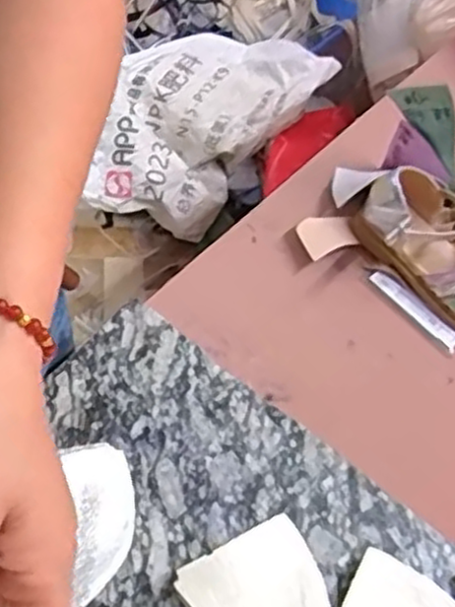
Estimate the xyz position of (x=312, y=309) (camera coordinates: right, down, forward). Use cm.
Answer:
(6.5, 0.3, 58.6)

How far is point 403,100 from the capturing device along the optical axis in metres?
0.605

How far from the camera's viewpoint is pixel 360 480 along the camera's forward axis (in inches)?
19.82

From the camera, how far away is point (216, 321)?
57.3 centimetres

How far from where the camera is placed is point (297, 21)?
1.670m

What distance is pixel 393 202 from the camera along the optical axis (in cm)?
57.3

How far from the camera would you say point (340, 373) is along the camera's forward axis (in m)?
0.561

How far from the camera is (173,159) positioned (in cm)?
128.8

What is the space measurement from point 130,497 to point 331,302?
0.225 meters

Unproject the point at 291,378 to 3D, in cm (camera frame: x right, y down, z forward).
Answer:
(4.5, 5.3, 55.1)

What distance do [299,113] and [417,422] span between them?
2.802 feet

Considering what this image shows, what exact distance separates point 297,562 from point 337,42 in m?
1.387

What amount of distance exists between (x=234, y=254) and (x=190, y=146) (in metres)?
0.719

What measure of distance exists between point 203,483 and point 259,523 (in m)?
0.042

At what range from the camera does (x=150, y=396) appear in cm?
50.7

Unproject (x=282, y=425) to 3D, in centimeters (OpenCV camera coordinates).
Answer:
(3.5, 8.0, 51.3)

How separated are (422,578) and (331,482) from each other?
0.075 metres

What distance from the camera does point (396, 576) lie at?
464 mm
